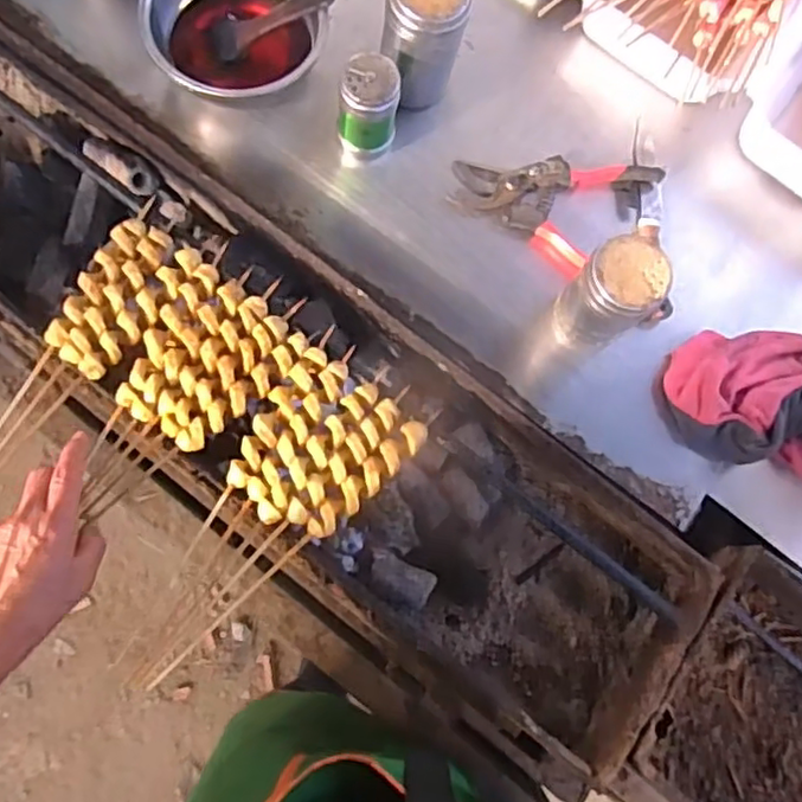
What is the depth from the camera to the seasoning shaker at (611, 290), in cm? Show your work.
Edges: (551, 319), (672, 265)
True size parallel to the image plane ~ 11.3 cm
Size in the image = sqrt((672 - 551)**2 + (319 - 265)**2) = 133 px
Focal length ~ 740 px
Distance from the camera = focal length * true size / size in the image = 740 * 11.3 / 133 = 62.9 cm
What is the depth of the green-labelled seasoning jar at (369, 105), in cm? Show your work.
Edges: (374, 53), (364, 159)
True size parallel to the image plane ~ 9.6 cm
Size in the image = sqrt((374 - 364)**2 + (159 - 53)**2) = 106 px
Distance from the camera = focal length * true size / size in the image = 740 * 9.6 / 106 = 67.0 cm
